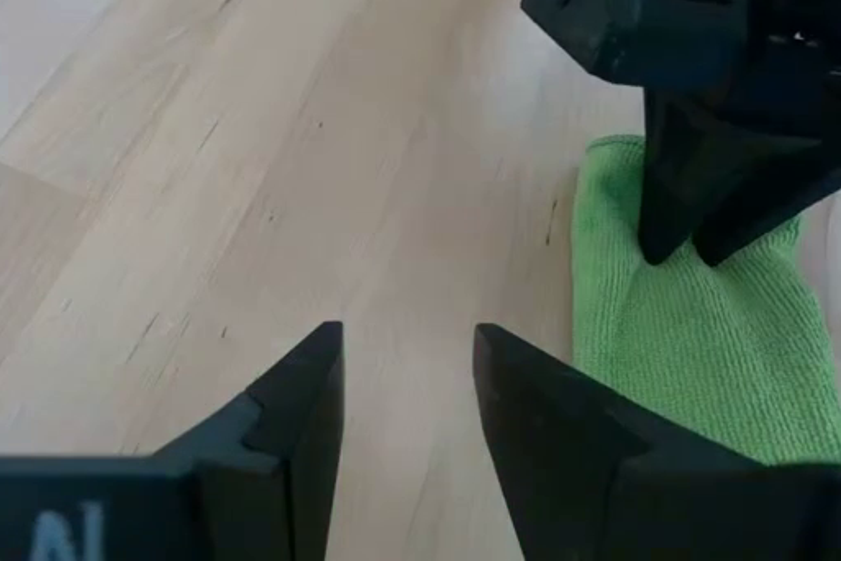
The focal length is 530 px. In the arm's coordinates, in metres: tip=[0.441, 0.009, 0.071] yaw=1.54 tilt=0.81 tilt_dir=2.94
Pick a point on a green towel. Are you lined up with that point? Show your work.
Green towel: at (704, 340)
Spot straight below the gripper: (340, 416)
Error right in the image ≈ 0.138 m
Error up in the image ≈ 0.029 m
Image right, in the arm's axes = (cos(yaw), sin(yaw)) = (cos(1.54), sin(1.54)) = (0.031, 1.000)
Image up, in the arm's axes = (-sin(yaw), cos(yaw)) = (-1.000, 0.031)
Move = error right · image right + error up · image up = 0.138 · (0.031, 1.000) + 0.029 · (-1.000, 0.031) = (-0.025, 0.139) m
Target = tip + move = (0.441, 0.009) + (-0.025, 0.139) = (0.416, 0.148) m
Length of the move = √((-0.025)² + 0.139²) = 0.141 m
Lined up (within 0.02 m)? 0.141 ≥ 0.02, so no
